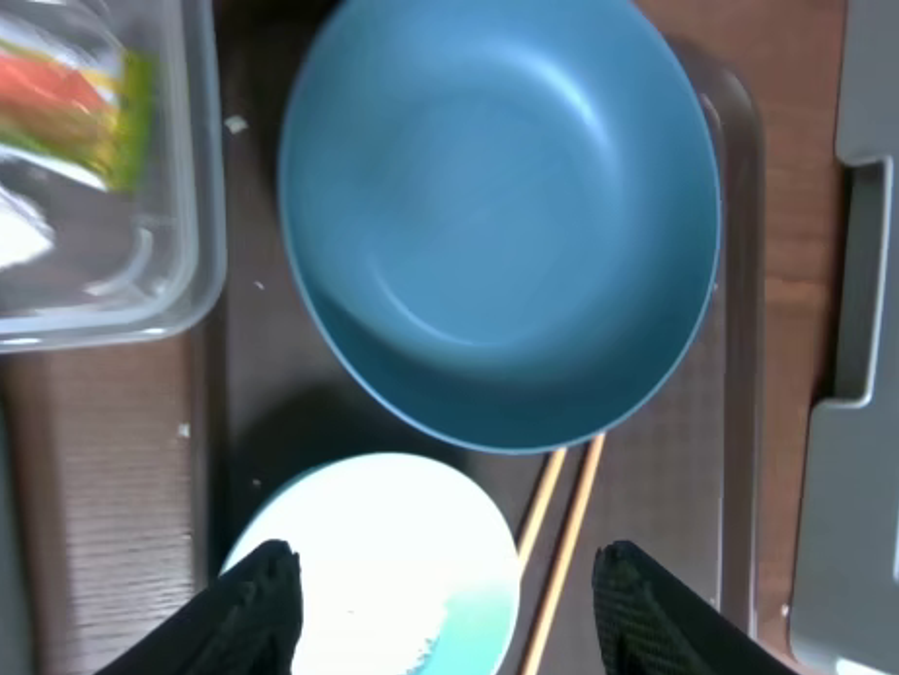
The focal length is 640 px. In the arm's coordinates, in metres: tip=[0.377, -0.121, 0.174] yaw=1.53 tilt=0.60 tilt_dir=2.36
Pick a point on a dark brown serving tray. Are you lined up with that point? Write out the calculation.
Dark brown serving tray: at (294, 417)
Spot straight below the gripper: (254, 421)
Error right in the picture: about 0.016 m
Error up in the picture: about 0.002 m
Picture right, in the arm's axes = (cos(yaw), sin(yaw)) = (cos(1.53), sin(1.53)) = (0.041, 0.999)
Picture up, in the arm's axes = (-sin(yaw), cos(yaw)) = (-0.999, 0.041)
Move = error right * picture right + error up * picture up = 0.016 * (0.041, 0.999) + 0.002 * (-0.999, 0.041) = (-0.001, 0.016) m
Target = tip + move = (0.377, -0.121) + (-0.001, 0.016) = (0.376, -0.105) m
Length of the move = sqrt((-0.001)^2 + 0.016^2) = 0.016 m
Lined up (within 0.02 m)? 0.016 < 0.02, so yes
